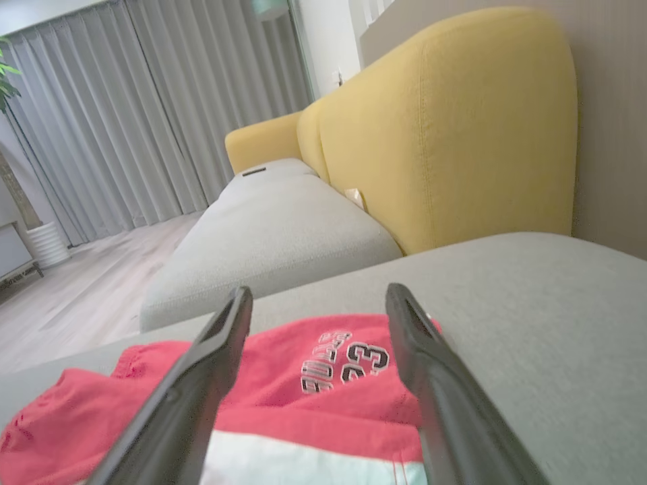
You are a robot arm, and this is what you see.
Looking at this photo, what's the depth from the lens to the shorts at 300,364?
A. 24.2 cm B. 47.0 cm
A
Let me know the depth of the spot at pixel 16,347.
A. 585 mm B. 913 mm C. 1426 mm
C
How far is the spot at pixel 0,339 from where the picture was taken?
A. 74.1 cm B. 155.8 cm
B
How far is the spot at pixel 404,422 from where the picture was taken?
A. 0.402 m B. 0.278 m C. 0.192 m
C
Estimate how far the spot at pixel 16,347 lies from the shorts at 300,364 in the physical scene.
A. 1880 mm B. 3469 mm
A
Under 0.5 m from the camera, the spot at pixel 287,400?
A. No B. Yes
B
